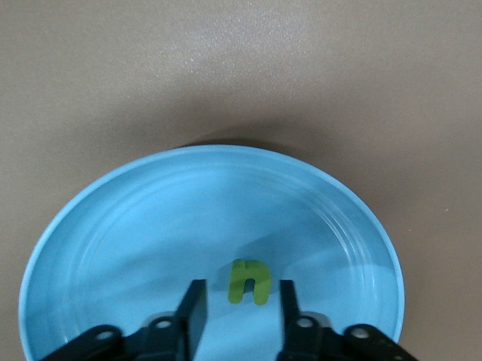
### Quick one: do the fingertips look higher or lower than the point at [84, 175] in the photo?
Lower.

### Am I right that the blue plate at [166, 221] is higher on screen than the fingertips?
Yes.

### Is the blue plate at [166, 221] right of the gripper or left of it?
Left.

